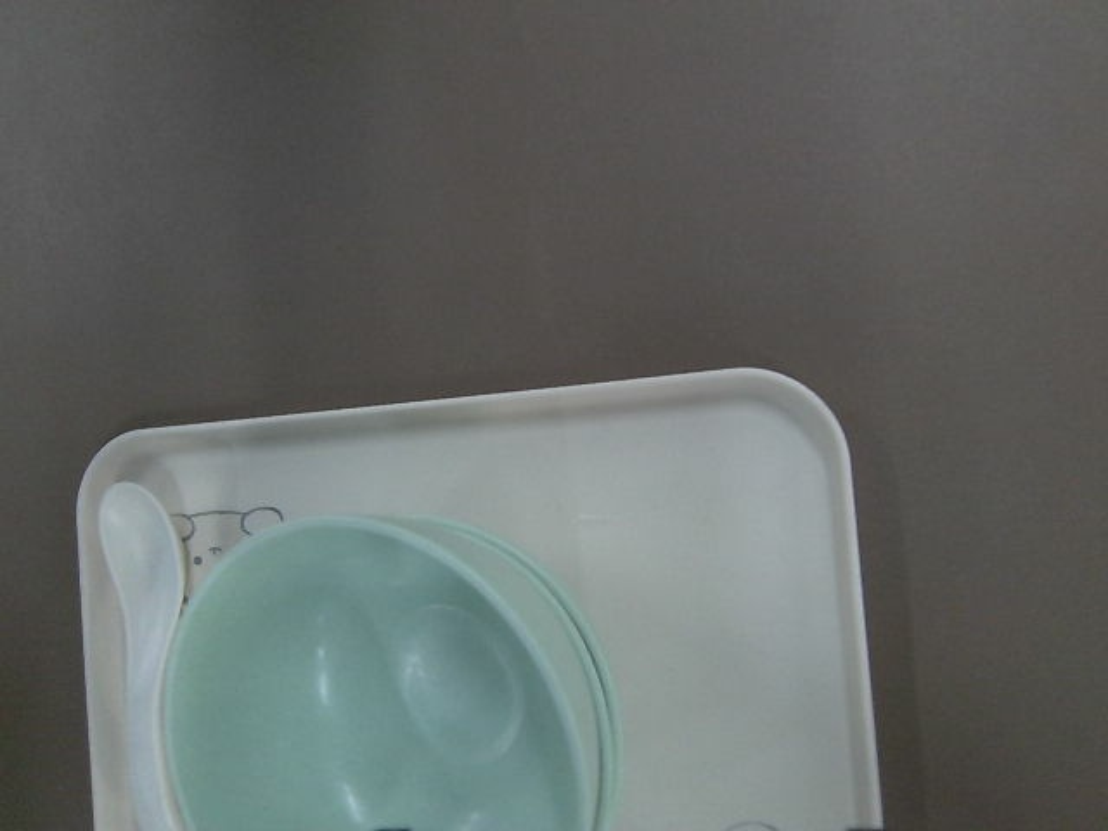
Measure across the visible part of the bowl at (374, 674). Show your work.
Physical span ≈ 14.3 cm
Edges: (167, 674), (606, 674)
Span in pixels = 606 − 167 = 439 px
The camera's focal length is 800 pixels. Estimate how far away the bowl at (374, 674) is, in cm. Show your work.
Depth = focal length × physical span ÷ span in pixels = 800 × 14.3 ÷ 439 = 26.1 cm
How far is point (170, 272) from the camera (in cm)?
33.9
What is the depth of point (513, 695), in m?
0.273
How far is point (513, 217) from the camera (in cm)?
30.4
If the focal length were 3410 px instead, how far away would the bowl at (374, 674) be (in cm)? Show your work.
Depth = focal length × physical span ÷ span in pixels = 3410 × 14.3 ÷ 439 = 111.1 cm
